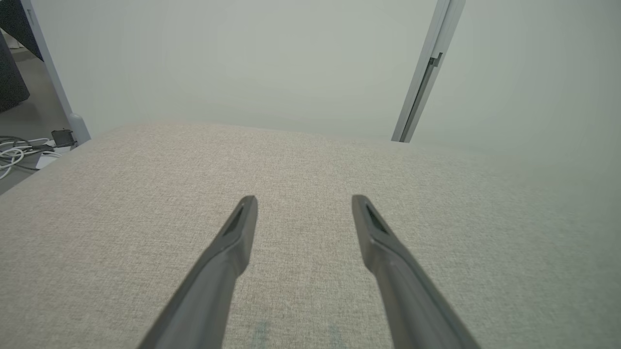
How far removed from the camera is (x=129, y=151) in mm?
315

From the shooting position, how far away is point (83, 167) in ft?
0.913

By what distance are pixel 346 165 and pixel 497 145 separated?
2.277 feet

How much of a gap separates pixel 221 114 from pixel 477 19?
27.76 inches

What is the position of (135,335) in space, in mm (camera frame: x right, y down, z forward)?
(-110, 93, 143)

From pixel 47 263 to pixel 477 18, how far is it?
866 mm

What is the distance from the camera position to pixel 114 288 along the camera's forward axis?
6.43 inches

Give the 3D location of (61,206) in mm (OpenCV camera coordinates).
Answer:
(-244, 19, 221)

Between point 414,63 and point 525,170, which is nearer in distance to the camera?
point 525,170

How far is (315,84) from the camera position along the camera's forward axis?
0.638 m

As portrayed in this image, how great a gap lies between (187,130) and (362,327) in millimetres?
386

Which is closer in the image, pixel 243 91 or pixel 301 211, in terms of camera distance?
pixel 301 211

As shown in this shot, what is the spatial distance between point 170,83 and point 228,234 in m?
0.707

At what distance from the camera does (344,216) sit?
241mm

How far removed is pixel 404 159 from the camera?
1.211 feet

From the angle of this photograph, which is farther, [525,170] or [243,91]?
[243,91]

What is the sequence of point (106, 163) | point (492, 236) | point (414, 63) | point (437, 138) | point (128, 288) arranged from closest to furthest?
point (128, 288), point (492, 236), point (106, 163), point (414, 63), point (437, 138)

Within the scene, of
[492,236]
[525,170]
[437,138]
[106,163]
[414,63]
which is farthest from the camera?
[437,138]

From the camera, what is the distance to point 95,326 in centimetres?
14.4

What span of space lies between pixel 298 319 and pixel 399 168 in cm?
25.1

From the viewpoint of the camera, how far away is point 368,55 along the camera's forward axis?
602mm

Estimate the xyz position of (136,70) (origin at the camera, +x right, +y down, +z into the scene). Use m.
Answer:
(-0.455, -0.305, 0.601)

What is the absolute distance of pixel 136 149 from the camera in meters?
0.323
